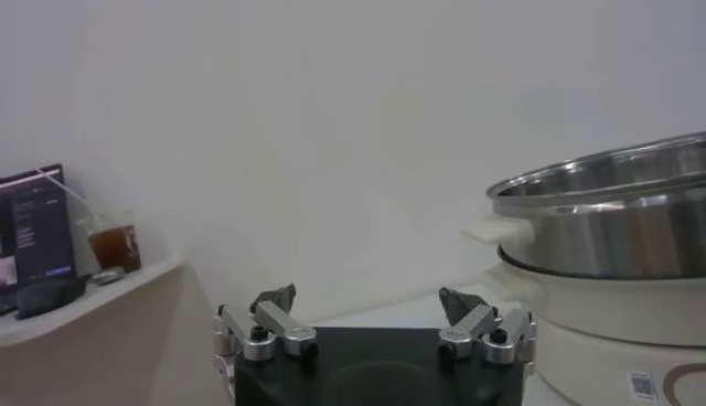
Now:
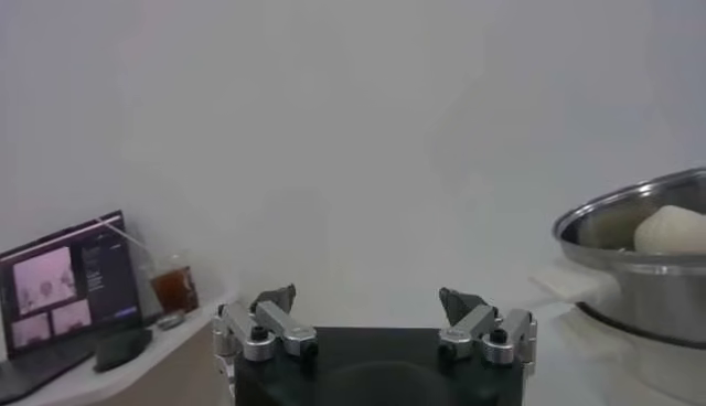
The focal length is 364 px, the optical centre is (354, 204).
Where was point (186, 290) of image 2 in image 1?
[128, 250]
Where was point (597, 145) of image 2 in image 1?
[537, 133]
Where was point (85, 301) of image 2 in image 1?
[12, 259]
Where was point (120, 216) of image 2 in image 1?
[60, 170]
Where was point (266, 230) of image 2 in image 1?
[217, 194]
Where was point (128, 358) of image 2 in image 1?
[54, 306]
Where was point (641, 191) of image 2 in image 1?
[568, 168]
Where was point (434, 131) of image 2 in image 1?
[390, 108]
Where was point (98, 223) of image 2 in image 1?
[37, 175]
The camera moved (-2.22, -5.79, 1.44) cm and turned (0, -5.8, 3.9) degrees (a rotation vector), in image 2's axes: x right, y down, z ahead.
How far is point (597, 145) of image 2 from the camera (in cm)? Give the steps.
In image 1: (537, 133)
Lens distortion: small
Without the rotation = (537, 133) rotated by (0, 5.8, -3.9) degrees = (580, 115)
Parallax in y = 115 − 145 = -30 px
Pixels from centre = 115 − 204 = -89 px
Depth = (focal length × move down − pixels from centre × move ahead) ÷ parallax = (364 × (-5.79) − (-89) × 1.44) ÷ (-30) = (-2107.56 − (-128.16)) ÷ (-30) = -1979.4 ÷ (-30) = 66.0 cm
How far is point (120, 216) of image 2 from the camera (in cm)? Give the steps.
In image 1: (60, 170)
Lens distortion: small
Without the rotation = (60, 170) rotated by (0, 5.8, -3.9) degrees = (115, 190)
Parallax in y = 190 − 216 = -26 px
Pixels from centre = 190 − 204 = -14 px
Depth = (focal length × move down − pixels from centre × move ahead) ÷ parallax = (364 × (-5.79) − (-14) × 1.44) ÷ (-26) = (-2107.56 − (-20.16)) ÷ (-26) = -2087.4 ÷ (-26) = 80.3 cm
